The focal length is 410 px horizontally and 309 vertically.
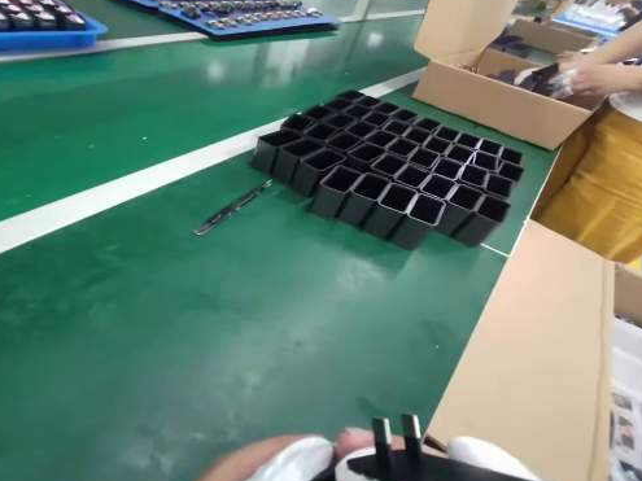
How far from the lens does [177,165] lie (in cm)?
45.1

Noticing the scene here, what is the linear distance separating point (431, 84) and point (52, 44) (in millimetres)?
683

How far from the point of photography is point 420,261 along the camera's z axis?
0.433 m

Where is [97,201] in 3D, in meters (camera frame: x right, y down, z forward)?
(-0.218, -0.051, 0.379)

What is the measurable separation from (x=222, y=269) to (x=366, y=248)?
152mm

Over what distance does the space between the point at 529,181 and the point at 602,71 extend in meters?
0.298

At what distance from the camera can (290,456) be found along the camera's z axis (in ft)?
0.556

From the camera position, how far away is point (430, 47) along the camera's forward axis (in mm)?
684

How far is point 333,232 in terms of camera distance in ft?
1.432

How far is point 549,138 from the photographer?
730 mm

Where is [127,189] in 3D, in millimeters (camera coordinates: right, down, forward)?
(-200, -70, 400)

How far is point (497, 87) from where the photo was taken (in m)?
0.715

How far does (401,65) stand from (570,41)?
0.653m

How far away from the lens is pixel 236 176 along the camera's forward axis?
0.458 meters

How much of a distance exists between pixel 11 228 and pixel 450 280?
16.12 inches

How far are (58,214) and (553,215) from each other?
0.964m

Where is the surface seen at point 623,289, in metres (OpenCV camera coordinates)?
(0.435, 0.089, 0.637)

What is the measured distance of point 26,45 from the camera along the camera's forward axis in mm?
573
